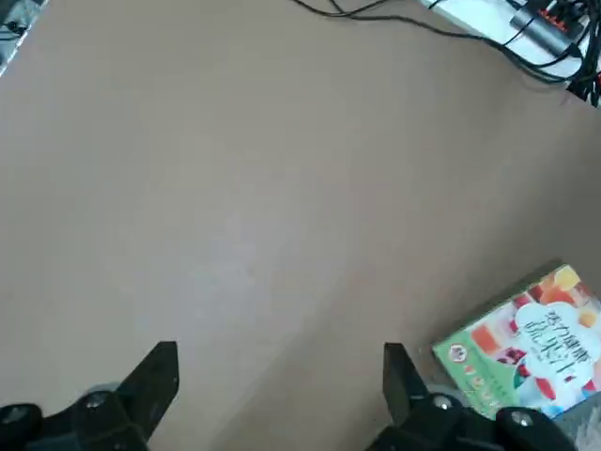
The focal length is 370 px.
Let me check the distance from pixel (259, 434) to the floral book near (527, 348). 17.5 inches
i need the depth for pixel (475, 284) 22.3 inches
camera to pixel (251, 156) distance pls 24.6 inches
